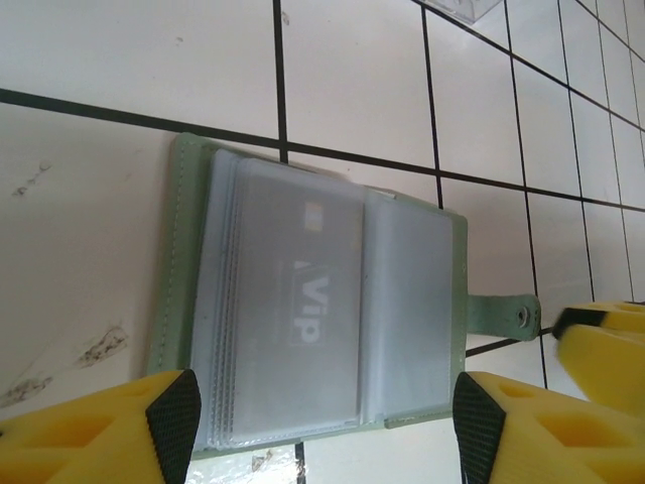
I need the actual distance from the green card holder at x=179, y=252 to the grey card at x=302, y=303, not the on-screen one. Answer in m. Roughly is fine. Approx. 0.05 m
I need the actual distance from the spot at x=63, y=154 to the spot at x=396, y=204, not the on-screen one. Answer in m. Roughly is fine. Approx. 0.13 m
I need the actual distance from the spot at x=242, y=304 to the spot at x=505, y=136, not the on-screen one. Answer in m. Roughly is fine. Approx. 0.22 m
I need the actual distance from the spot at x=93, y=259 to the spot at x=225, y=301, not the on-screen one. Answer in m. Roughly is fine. Approx. 0.04 m
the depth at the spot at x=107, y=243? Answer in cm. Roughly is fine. Approx. 12 cm
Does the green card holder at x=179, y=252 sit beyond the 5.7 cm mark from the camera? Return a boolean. True
